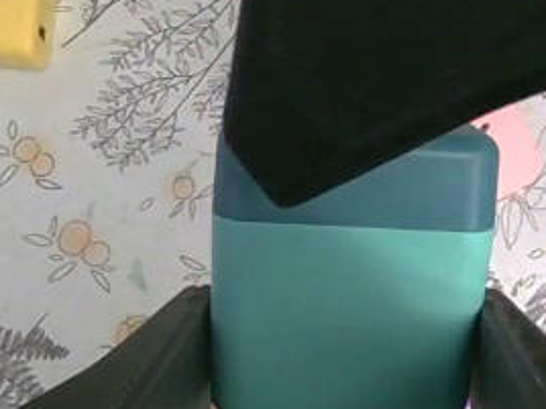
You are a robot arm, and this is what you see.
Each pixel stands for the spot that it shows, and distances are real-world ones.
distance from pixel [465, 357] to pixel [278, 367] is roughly twenty-eight millimetres
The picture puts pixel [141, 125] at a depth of three hundred twenty-eight millimetres.
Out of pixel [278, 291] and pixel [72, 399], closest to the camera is pixel [72, 399].
